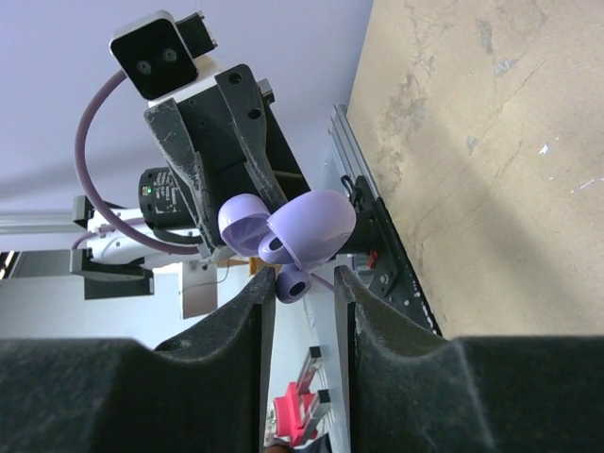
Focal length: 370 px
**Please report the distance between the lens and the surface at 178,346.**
approximately 66 millimetres

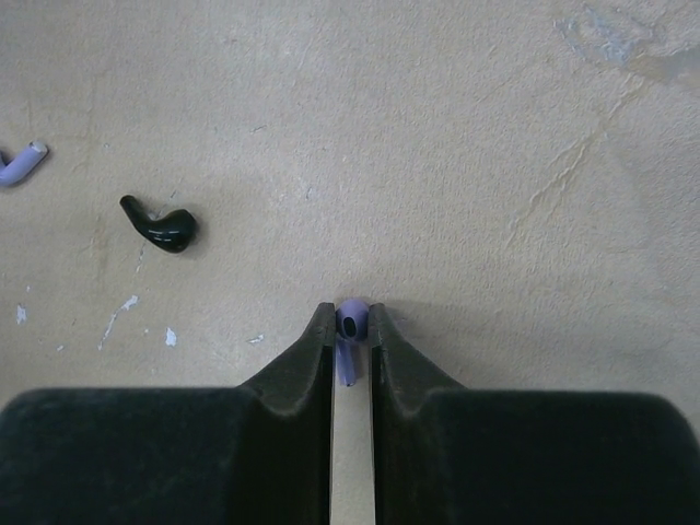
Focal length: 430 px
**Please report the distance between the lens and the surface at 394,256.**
approximately 150 millimetres

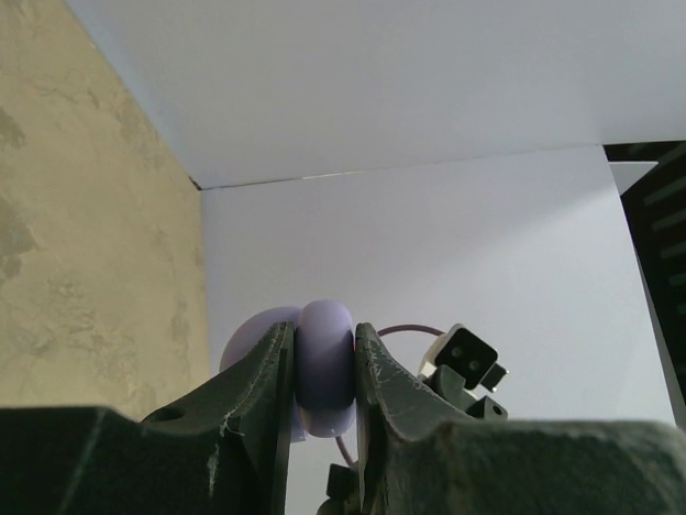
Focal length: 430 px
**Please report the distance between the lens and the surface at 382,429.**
approximately 65 millimetres

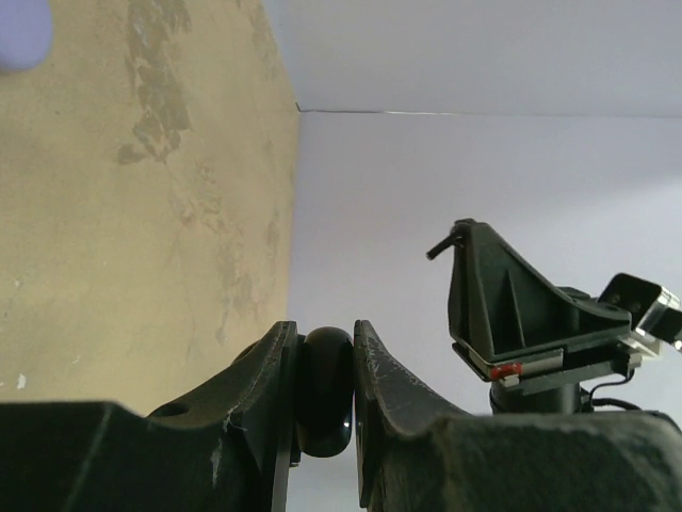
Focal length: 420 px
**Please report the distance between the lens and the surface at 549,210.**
approximately 868 millimetres

